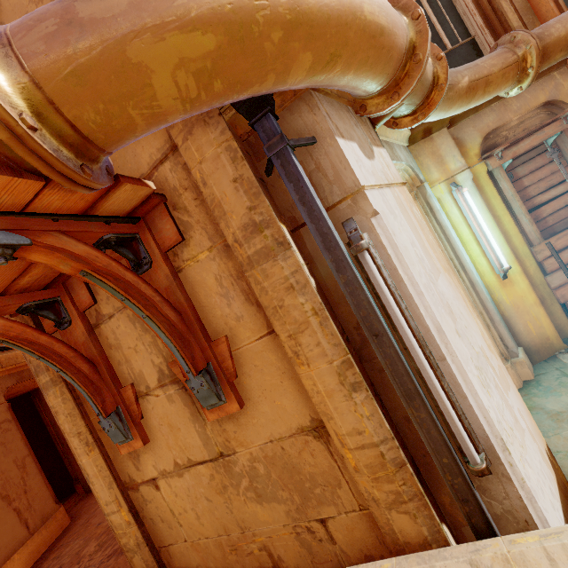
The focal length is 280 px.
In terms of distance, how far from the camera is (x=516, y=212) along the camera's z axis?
471cm

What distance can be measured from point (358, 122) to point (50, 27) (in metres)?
1.97

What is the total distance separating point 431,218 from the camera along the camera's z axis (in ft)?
13.8

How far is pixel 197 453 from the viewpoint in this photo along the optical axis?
2.25 metres

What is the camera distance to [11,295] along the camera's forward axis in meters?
2.09

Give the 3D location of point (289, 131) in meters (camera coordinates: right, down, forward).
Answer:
(0.04, -1.02, 1.90)

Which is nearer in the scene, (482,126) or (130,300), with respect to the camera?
(130,300)

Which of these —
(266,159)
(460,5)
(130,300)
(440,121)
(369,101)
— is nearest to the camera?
(130,300)

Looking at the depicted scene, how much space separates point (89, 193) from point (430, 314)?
82.9 inches

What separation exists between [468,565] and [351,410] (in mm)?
873

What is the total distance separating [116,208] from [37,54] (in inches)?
32.3

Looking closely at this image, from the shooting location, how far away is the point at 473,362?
1979 mm

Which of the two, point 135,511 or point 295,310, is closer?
point 295,310

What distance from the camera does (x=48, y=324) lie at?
2551mm

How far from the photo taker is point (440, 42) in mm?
5180

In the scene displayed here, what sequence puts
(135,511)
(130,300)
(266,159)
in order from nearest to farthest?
(130,300), (266,159), (135,511)

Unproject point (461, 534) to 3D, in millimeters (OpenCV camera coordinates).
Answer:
(1210, 1705, 1932)

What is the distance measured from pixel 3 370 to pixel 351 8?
36.6 feet

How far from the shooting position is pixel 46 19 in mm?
1027

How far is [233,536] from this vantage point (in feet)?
7.39

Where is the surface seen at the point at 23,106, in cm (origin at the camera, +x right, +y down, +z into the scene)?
(-96, -65, 104)

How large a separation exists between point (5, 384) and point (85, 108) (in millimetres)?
10403

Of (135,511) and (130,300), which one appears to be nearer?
(130,300)
